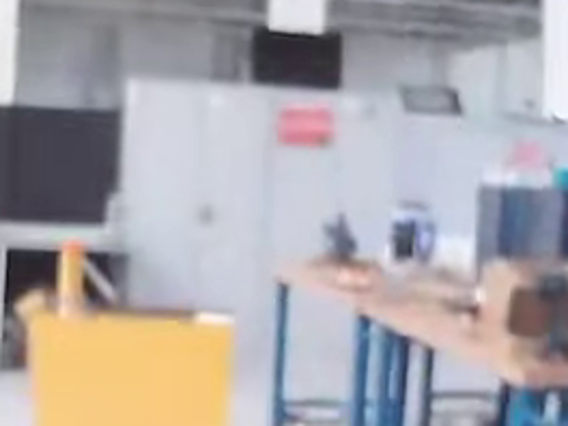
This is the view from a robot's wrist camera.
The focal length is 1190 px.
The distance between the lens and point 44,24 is 692 cm.
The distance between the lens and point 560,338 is 341 cm.
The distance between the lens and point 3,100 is 671 cm.
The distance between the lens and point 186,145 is 679 cm.
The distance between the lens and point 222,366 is 419 cm.
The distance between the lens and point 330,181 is 688 cm.
